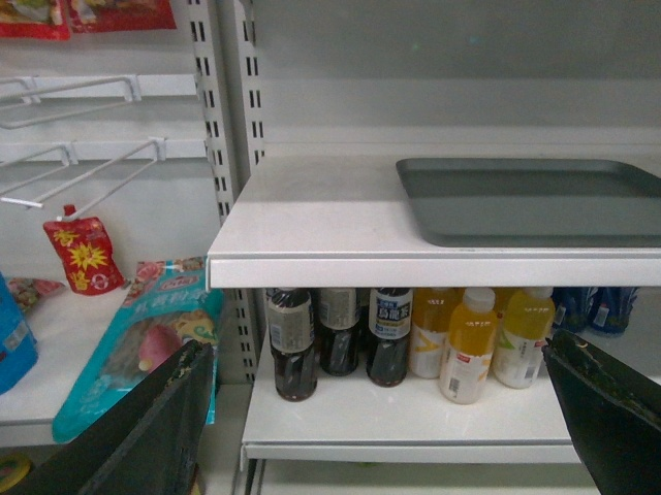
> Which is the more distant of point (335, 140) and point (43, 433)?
Point (335, 140)
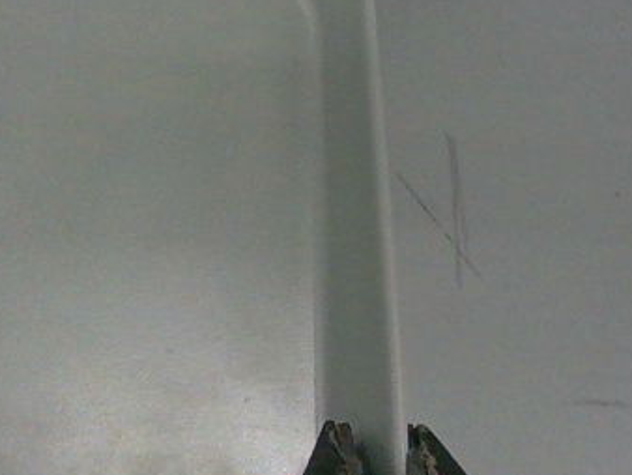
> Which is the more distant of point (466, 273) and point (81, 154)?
Point (466, 273)
